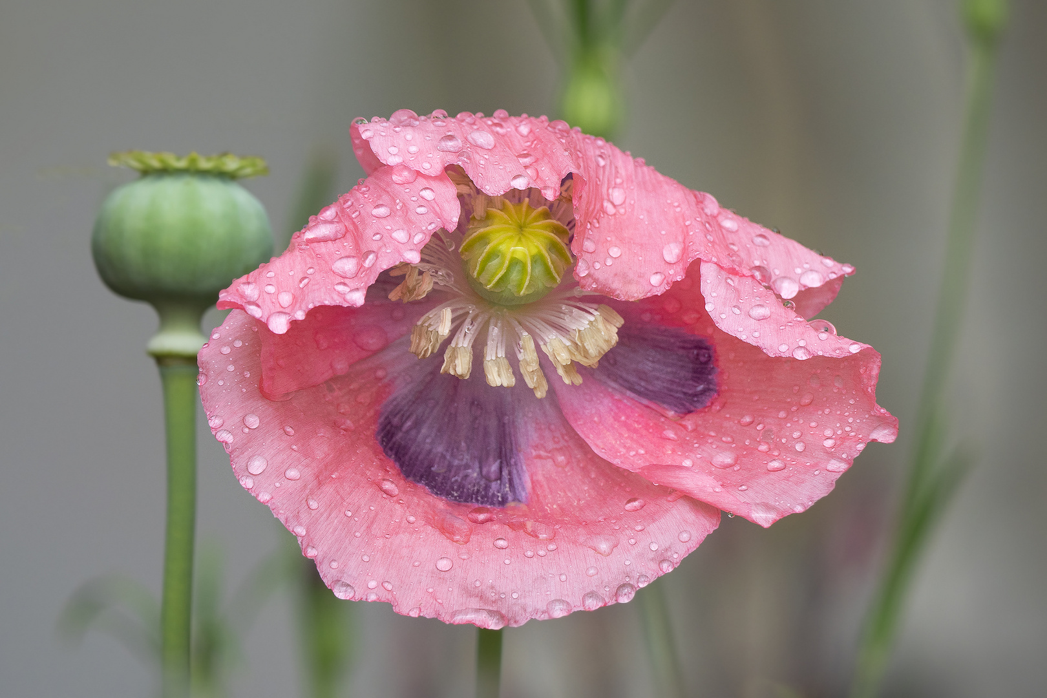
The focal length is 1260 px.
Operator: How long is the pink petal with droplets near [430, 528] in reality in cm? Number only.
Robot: 6.2
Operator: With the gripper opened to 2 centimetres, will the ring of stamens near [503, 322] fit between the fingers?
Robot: no
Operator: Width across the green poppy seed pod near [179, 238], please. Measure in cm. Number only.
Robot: 2.3
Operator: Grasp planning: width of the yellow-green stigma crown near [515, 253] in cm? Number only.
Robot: 1.5
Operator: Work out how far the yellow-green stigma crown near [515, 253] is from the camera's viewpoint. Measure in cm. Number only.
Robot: 17.4
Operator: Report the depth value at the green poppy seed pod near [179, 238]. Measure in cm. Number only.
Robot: 16.7
